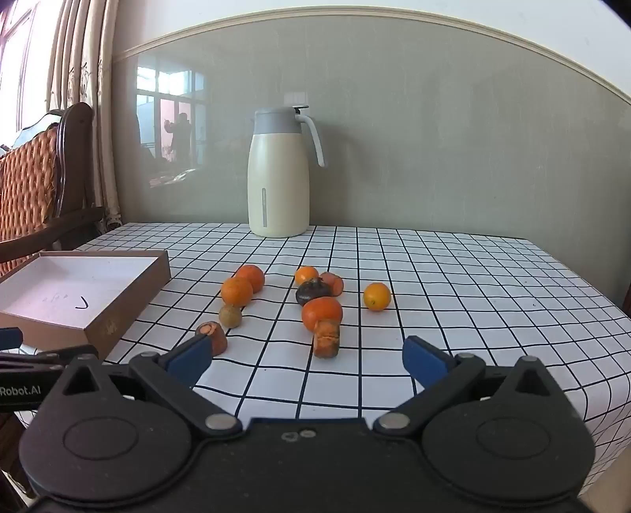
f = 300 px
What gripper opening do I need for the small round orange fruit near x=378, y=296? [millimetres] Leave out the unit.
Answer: 33
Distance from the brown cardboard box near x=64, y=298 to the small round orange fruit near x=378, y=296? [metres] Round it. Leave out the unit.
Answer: 0.46
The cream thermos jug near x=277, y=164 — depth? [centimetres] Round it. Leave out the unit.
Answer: 55
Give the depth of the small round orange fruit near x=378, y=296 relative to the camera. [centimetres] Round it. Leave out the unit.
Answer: 33
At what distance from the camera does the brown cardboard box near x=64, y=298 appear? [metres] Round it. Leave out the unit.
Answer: 0.34
